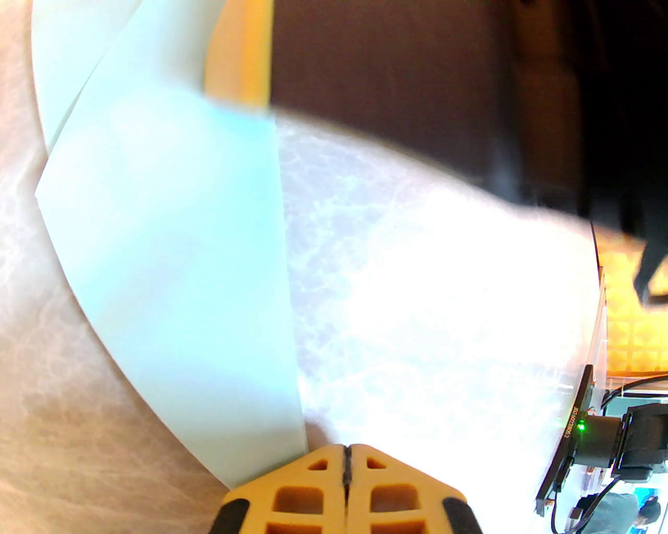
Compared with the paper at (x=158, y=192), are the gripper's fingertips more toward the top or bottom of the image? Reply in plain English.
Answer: The gripper's fingertips are nearer the bottom of the image than the paper at (x=158, y=192).
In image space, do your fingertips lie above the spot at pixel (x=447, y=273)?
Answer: No.
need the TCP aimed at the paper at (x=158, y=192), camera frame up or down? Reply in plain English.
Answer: Up.
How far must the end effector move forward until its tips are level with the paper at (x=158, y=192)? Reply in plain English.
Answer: 8 millimeters or so.
